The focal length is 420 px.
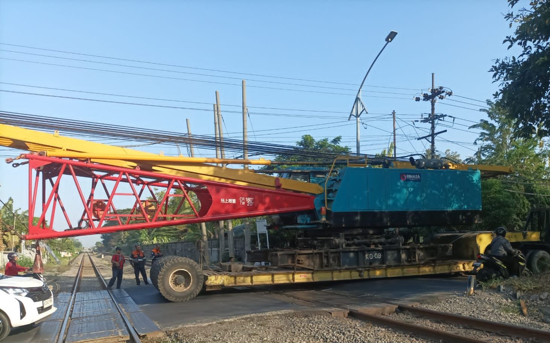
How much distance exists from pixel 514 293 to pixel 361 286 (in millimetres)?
4862

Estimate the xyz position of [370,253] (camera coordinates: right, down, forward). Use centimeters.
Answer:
(322, 274, 1421)

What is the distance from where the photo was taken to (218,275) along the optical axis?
1227 cm

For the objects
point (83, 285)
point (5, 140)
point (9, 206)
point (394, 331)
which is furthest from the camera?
point (9, 206)

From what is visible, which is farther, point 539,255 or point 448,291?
point 539,255

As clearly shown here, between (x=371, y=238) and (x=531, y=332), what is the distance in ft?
26.5

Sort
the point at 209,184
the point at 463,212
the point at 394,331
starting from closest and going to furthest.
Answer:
the point at 394,331
the point at 209,184
the point at 463,212

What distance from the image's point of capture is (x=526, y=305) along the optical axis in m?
8.96

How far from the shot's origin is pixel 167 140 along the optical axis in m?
14.8

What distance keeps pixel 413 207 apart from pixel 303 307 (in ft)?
21.7

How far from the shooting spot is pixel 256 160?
1352cm

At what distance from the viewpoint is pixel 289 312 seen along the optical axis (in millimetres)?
9273

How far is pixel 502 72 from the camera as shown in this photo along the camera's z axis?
11.4 meters

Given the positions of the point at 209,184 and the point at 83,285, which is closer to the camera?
the point at 209,184

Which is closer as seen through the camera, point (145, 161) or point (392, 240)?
point (145, 161)

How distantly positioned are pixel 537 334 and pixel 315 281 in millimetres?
7332

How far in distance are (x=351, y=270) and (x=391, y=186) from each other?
3183mm

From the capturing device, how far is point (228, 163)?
1290 centimetres

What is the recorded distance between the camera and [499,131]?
26.5 metres

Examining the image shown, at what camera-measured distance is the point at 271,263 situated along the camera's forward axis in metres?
13.9

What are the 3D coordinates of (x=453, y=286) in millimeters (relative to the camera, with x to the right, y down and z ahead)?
(5392, 3473, 12797)

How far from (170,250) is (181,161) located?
21759mm

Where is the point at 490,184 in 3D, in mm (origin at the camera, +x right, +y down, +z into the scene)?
(10821, 660, 21203)
